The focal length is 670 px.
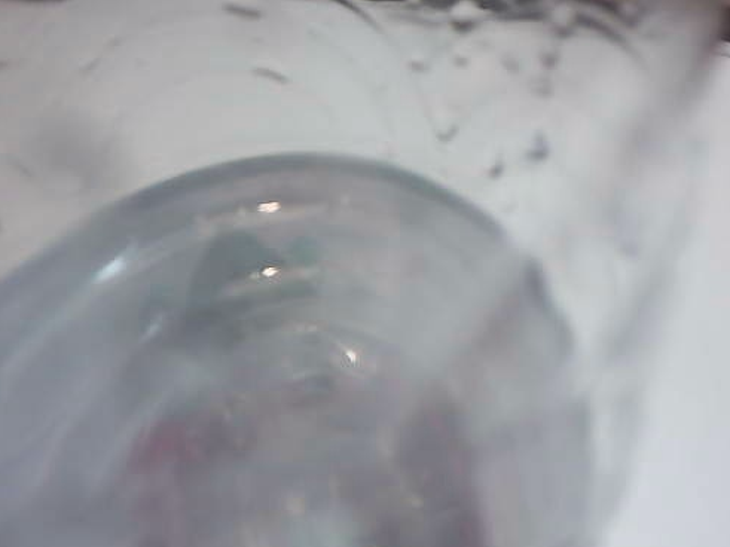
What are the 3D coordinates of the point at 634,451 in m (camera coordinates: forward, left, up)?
(0.188, -0.075, -0.049)

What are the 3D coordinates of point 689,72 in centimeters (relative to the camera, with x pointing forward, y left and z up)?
(34.5, -16.8, 10.4)

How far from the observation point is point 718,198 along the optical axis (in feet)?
0.87

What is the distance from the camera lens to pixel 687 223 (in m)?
0.26

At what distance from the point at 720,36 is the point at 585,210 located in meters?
0.18

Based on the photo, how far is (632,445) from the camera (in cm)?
18.9

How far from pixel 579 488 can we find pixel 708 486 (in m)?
0.03

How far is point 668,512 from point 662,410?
3.2 centimetres

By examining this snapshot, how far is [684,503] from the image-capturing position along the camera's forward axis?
0.575 ft

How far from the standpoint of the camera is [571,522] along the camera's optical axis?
17.7cm

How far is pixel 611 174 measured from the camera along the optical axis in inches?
11.33

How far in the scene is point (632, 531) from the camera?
0.562ft

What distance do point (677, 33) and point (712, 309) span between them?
0.22m

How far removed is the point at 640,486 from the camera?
7.08 inches

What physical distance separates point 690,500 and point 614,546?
0.03m

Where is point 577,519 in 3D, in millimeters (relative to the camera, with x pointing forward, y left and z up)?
(177, -55, -64)

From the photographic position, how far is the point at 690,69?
347 millimetres
